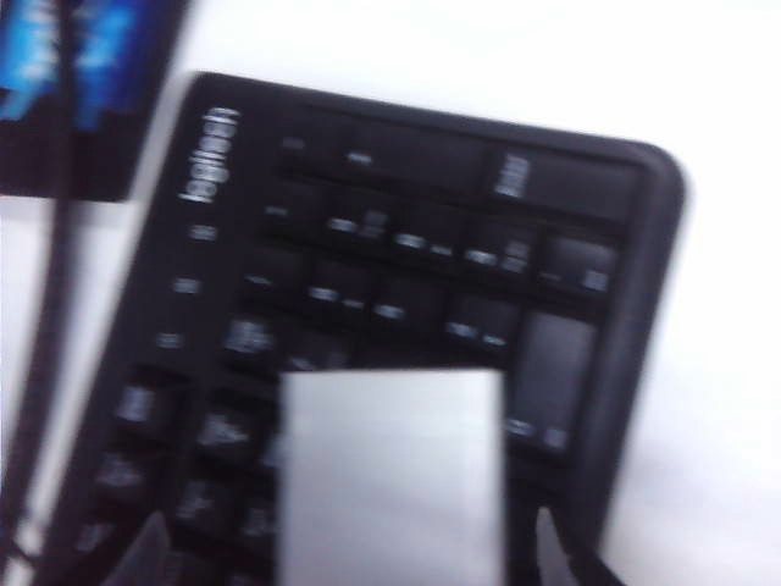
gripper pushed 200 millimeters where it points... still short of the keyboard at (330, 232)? No
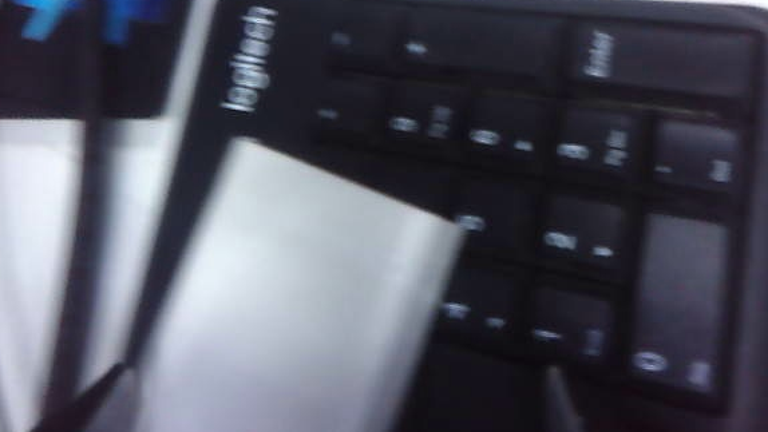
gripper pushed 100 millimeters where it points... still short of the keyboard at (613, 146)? No
